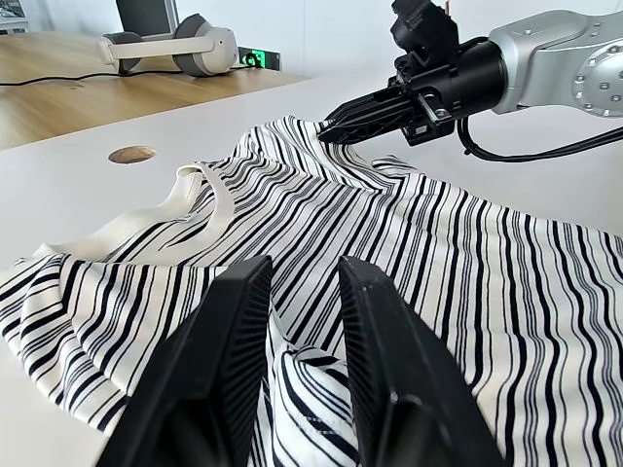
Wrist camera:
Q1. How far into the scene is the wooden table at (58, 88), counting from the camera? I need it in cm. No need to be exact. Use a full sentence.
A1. The distance from the camera to the wooden table at (58, 88) comes out to 56cm.

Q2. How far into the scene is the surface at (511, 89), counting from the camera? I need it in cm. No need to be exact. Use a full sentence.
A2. The distance from the camera to the surface at (511, 89) comes out to 22cm.

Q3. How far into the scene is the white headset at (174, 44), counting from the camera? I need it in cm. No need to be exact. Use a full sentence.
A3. The distance from the camera to the white headset at (174, 44) comes out to 62cm.

